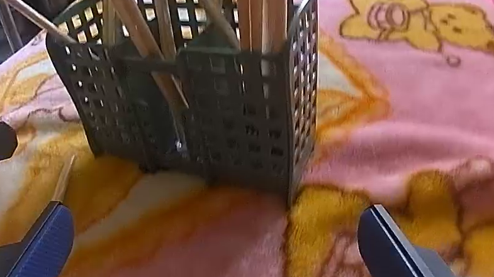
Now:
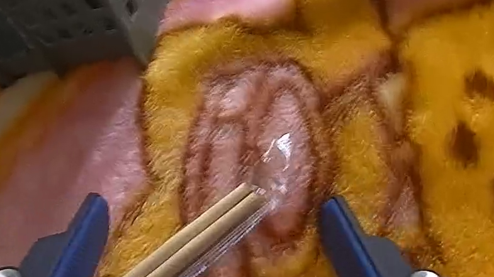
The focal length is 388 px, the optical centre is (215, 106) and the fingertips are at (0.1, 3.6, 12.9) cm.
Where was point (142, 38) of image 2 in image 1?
[294, 185]
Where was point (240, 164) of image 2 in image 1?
out of view
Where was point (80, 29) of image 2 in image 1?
[251, 162]
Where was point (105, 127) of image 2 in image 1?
[254, 244]
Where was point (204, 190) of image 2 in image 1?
out of view
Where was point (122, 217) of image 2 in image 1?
out of view
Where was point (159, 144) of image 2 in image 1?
[297, 269]
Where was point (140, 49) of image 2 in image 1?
[291, 194]
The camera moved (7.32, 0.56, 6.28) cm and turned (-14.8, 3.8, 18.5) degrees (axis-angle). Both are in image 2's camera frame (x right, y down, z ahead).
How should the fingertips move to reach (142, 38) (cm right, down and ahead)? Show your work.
Same point in image 1: (294, 185)
Lens distortion: small
Without the rotation = (294, 185) rotated by (14.8, -3.8, -18.5) degrees = (272, 61)
Shift in x = 272 - 142 = 130 px
Pixels from centre = 272 - 215 = 57 px
Depth = (focal length * move right - pixels from centre * move ahead) / shift = (388 * 7.32 - 57 * 6.28) / 130 = (2840.16 - 357.96) / 130 = 2482.2 / 130 = 19.1 cm
Right of the camera = (x - centre x) * depth / focal length = (142 - 215) * 19.1 / 388 = -3.6 cm
Down from the camera = (y - centre y) * depth / focal length = (38 - 106) * 19.1 / 388 = -3.3 cm
From the fingertips = (right, down, depth) - fingertips = (-3.6, -3.3, 19.1) - (0.1, 3.6, 12.9) = (-3.7, -6.9, 6.2) cm
Would closing now pinch that exact spot? no
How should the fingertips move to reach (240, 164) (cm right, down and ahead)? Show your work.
Same point in image 1: out of view, so can't triangulate
Estimated depth ≈ 13.7 cm
Right of the camera = (x - centre x) * depth / focal length = (240 - 215) * 13.7 / 388 = 0.9 cm
Down from the camera = (y - centre y) * depth / focal length = (164 - 106) * 13.7 / 388 = 2.0 cm
From the fingertips = (right, down, depth) - fingertips = (0.9, 2.0, 13.7) - (0.1, 3.6, 12.9) = (0.8, -1.6, 0.8) cm
Would closing now pinch that exact spot? maybe
